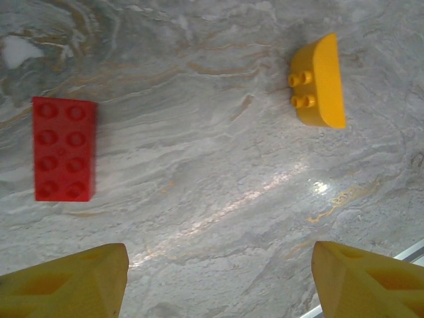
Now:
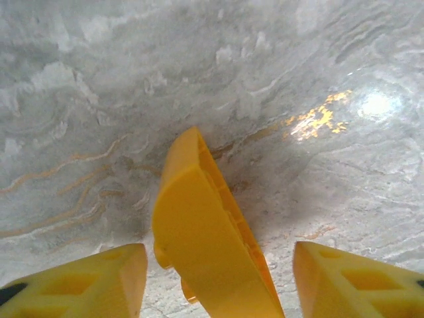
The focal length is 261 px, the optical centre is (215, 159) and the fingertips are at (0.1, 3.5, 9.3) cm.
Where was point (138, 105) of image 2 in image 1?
[290, 28]
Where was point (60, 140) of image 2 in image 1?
[255, 32]
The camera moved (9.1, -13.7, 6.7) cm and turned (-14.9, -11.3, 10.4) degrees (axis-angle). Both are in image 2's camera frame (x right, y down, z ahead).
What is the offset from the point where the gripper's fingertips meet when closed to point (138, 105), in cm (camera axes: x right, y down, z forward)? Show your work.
Same point in image 1: (290, 28)
Lens distortion: small
Without the rotation = (290, 28) rotated by (14.9, 11.3, -10.4) degrees = (332, -111)
Shift in y = -111 − 105 = -216 px
Pixels from centre = -111 − 159 = -270 px
Depth = (focal length × move down − pixels from centre × move ahead) / shift = (261 × (-13.7) − (-270) × 6.7) / (-216) = (-3575.7 − (-1809)) / (-216) = -1766.7 / (-216) = 8.2 cm
Right of the camera = (x − centre x) × depth / focal length = (138 − 215) × 8.2 / 261 = -2.4 cm
Down from the camera = (y − centre y) × depth / focal length = (105 − 159) × 8.2 / 261 = -1.7 cm
Offset = (right, down, depth) − fingertips = (-2.4, -1.7, 8.2) − (0.1, 3.5, 9.3) = (-2.5, -5.2, -1.1) cm
Is that point where the fingertips would close? no
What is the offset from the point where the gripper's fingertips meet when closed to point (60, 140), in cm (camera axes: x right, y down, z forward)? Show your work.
Same point in image 1: (255, 32)
Lens distortion: small
Without the rotation = (255, 32) rotated by (14.9, 11.3, -10.4) degrees = (286, -88)
Shift in y = -88 − 140 = -228 px
Pixels from centre = -88 − 159 = -247 px
Depth = (focal length × move down − pixels from centre × move ahead) / shift = (261 × (-13.7) − (-247) × 6.7) / (-228) = (-3575.7 − (-1654.9)) / (-228) = -1920.8 / (-228) = 8.4 cm
Right of the camera = (x − centre x) × depth / focal length = (60 − 215) × 8.4 / 261 = -5.0 cm
Down from the camera = (y − centre y) × depth / focal length = (140 − 159) × 8.4 / 261 = -0.6 cm
Offset = (right, down, depth) − fingertips = (-5.0, -0.6, 8.4) − (0.1, 3.5, 9.3) = (-5.1, -4.1, -0.9) cm
Is that point where the fingertips would close? no
